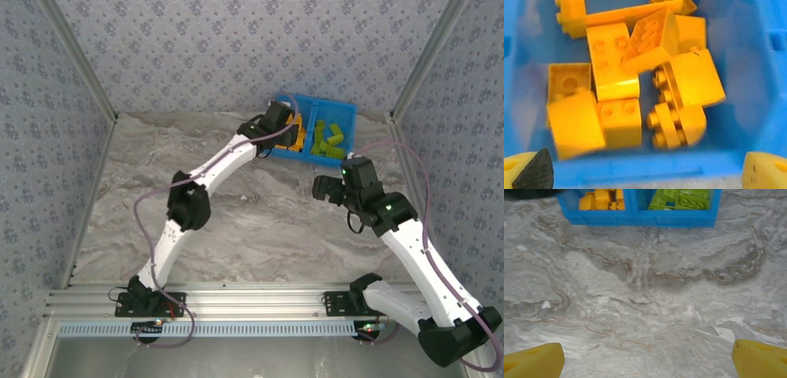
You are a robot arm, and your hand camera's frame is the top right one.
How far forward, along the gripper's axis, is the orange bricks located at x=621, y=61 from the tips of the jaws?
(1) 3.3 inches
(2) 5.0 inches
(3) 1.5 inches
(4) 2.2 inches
(2) 5.0 inches
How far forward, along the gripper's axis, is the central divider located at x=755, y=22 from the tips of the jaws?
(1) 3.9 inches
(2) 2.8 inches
(1) 3.9 inches
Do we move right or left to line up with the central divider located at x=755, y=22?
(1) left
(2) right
(2) right
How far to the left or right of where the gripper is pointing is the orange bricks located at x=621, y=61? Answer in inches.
Left: 0.6 inches.
